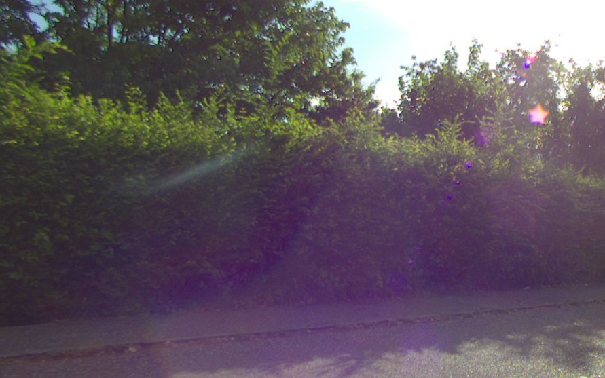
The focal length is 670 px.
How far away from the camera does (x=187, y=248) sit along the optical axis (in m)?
8.98

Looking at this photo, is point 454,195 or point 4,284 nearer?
point 4,284

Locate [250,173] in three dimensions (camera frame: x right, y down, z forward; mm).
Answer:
(-656, -197, 9373)

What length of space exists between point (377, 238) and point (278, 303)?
186cm

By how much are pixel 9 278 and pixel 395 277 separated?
521 centimetres

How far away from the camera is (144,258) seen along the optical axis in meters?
8.56

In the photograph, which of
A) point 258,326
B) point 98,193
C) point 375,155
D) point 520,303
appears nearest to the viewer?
point 258,326

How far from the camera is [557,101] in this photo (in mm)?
19021

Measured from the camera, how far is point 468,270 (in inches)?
443

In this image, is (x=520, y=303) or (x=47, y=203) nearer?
(x=47, y=203)

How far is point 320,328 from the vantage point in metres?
7.90

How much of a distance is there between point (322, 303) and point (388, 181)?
7.44ft

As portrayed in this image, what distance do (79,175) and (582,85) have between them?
49.8ft

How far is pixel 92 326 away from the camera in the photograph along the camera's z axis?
7570 millimetres

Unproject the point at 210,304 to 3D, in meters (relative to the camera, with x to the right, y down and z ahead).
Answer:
(-1.14, 1.42, 8.87)

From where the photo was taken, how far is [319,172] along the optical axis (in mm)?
9697

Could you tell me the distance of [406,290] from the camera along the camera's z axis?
10.6m

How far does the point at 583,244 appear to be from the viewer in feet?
42.9

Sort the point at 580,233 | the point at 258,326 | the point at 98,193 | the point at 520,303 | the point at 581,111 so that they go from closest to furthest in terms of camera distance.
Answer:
1. the point at 258,326
2. the point at 98,193
3. the point at 520,303
4. the point at 580,233
5. the point at 581,111

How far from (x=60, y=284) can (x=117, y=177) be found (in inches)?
52.6

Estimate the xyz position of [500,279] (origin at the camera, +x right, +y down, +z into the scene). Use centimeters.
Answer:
(355, 156, 1165)

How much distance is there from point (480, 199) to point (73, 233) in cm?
639
